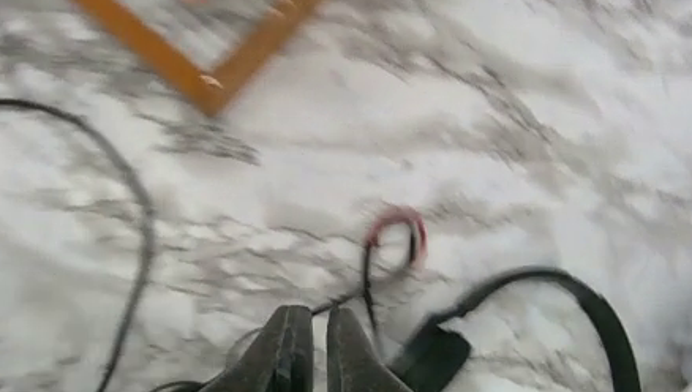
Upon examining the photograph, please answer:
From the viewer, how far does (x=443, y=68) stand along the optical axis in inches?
19.76

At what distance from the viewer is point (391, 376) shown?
3.88 inches

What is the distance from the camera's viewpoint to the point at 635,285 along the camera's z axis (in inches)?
18.39

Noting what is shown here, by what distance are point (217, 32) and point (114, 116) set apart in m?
0.095

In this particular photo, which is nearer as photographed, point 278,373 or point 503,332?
point 278,373

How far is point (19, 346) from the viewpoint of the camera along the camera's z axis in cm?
44.9

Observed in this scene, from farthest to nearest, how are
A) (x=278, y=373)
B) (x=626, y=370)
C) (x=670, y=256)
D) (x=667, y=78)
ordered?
1. (x=667, y=78)
2. (x=670, y=256)
3. (x=626, y=370)
4. (x=278, y=373)

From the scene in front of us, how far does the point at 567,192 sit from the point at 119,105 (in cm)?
32.3

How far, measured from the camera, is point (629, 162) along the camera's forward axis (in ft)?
1.602

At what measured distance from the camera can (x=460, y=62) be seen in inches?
19.81

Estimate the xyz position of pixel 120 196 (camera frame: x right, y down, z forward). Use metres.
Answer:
(-0.156, 0.001, 0.474)

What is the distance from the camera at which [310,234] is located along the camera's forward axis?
471 millimetres

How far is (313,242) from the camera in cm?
46.9

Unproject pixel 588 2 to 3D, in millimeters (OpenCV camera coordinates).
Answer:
(180, -143, 517)

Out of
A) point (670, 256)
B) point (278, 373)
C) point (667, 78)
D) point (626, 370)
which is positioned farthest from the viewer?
point (667, 78)

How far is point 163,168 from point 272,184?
0.077 metres

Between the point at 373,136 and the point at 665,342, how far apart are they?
244 mm

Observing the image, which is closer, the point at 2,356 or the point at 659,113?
the point at 2,356

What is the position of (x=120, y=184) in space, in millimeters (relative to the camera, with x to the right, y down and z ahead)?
(-156, -8, 476)

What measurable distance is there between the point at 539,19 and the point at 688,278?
213 mm

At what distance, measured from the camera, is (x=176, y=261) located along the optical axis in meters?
0.465

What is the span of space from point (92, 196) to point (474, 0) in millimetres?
310
